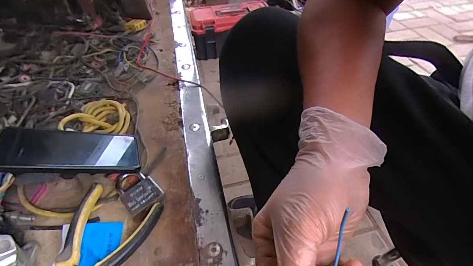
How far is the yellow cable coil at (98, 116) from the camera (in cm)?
44.0
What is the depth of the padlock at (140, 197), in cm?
34.6
